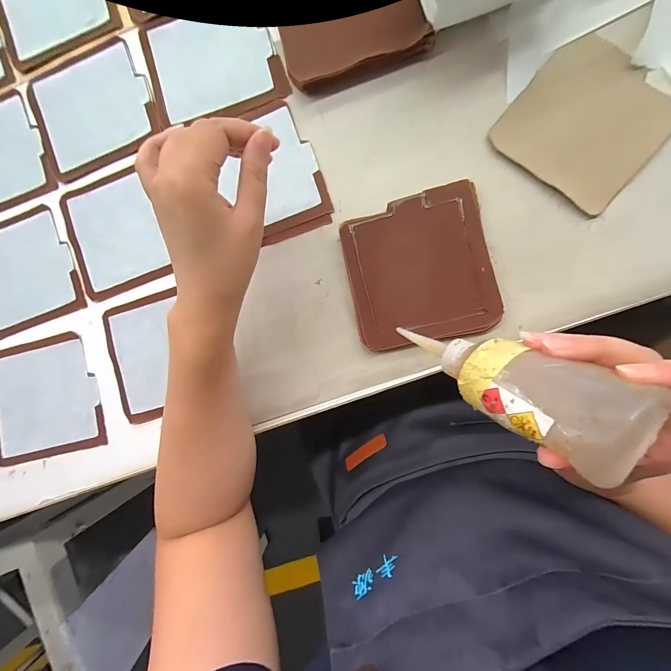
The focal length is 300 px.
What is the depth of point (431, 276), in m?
0.283
